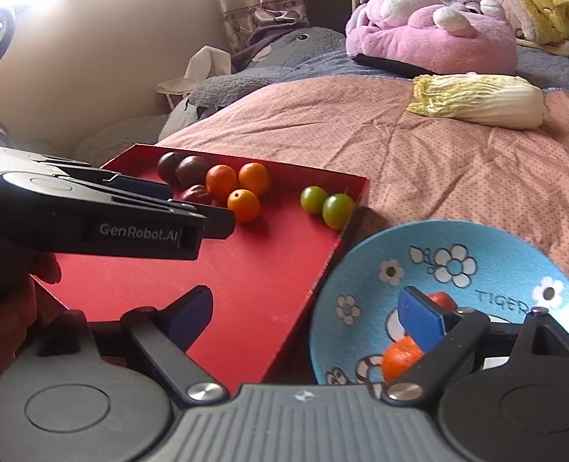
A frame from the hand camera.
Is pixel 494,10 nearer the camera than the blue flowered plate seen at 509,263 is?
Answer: no
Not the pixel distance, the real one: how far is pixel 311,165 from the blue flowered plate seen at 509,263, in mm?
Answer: about 245 mm
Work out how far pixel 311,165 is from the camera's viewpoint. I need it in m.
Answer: about 0.391 m
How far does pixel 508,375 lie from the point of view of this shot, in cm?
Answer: about 5.4 cm
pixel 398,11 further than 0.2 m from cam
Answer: yes
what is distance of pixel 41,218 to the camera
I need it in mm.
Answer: about 93 mm
